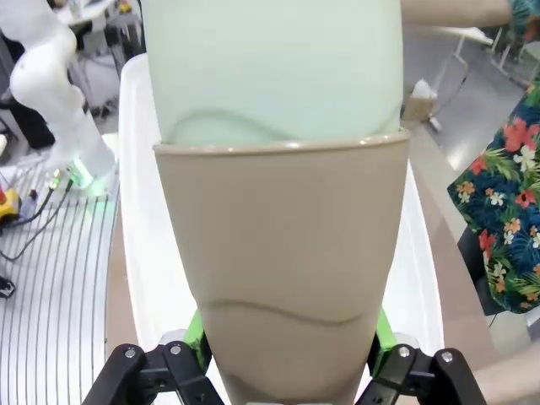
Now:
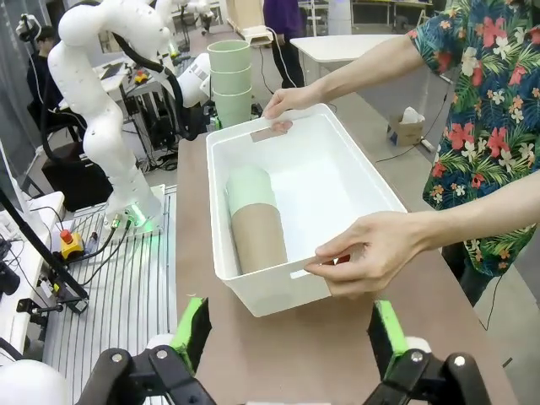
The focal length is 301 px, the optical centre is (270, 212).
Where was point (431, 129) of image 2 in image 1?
[442, 109]
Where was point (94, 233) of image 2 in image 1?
[34, 191]
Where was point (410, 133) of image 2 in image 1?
[419, 108]
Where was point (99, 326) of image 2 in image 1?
[27, 316]
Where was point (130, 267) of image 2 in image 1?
[67, 240]
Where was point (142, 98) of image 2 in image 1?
[127, 29]
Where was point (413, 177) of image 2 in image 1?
[416, 157]
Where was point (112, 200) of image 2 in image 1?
[54, 151]
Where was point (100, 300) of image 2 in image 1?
[30, 282]
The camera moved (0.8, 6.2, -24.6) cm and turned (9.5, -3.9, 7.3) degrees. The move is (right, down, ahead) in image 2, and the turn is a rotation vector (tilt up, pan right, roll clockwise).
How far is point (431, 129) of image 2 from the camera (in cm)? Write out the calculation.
Match in image 1: (442, 109)
Lens distortion: too large to triangulate
Depth by eye ≈ 260.7 cm
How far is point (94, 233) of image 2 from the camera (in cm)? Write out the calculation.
Match in image 1: (34, 191)
Lens distortion: too large to triangulate
Depth by eye ≈ 96.4 cm
